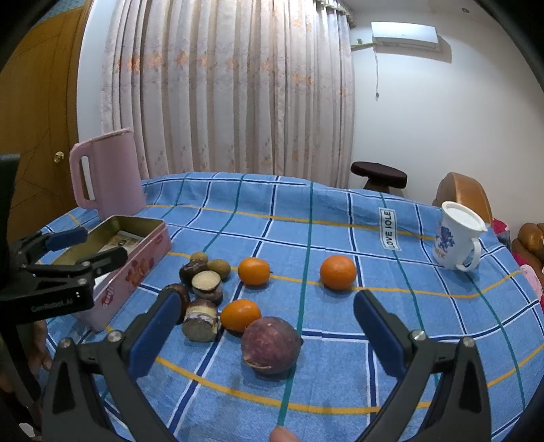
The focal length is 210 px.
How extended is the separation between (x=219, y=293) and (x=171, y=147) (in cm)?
108.4

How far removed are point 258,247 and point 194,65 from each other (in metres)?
1.195

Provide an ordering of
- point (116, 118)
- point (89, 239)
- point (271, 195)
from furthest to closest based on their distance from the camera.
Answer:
point (116, 118), point (271, 195), point (89, 239)

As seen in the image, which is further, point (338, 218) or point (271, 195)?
point (271, 195)

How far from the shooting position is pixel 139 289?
0.770 ft

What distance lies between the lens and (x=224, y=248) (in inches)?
12.61

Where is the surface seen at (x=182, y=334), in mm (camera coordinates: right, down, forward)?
(-85, 104, 183)

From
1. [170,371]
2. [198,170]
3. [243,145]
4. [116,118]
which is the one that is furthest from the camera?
[243,145]

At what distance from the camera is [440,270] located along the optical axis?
0.255 metres

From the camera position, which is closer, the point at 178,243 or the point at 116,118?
the point at 178,243

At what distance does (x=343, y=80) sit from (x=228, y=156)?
5.479ft

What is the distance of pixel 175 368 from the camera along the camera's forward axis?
14.7 cm

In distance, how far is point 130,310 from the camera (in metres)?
0.201

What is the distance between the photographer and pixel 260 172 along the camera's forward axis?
1.478 metres

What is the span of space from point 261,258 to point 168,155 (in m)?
0.995

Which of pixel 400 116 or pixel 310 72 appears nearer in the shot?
pixel 310 72

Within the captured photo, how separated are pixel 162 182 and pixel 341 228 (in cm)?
46.1

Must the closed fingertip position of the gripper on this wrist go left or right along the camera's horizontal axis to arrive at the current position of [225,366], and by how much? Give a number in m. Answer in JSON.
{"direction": "left", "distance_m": 0.037}

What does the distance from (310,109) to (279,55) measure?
59.8cm

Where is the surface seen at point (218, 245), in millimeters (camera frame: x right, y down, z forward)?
(-75, 20, 326)

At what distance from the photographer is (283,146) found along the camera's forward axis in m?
1.512

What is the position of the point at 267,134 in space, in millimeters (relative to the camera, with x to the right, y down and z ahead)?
(16, -695, 1352)

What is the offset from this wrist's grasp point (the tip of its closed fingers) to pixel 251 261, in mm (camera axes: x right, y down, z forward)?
(-18, -2, 119)

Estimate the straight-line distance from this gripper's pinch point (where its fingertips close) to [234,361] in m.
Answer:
0.091

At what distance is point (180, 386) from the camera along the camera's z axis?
13.1 centimetres

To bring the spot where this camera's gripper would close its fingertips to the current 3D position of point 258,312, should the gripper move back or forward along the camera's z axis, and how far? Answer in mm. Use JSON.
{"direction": "forward", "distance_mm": 59}

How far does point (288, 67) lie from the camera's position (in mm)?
1233
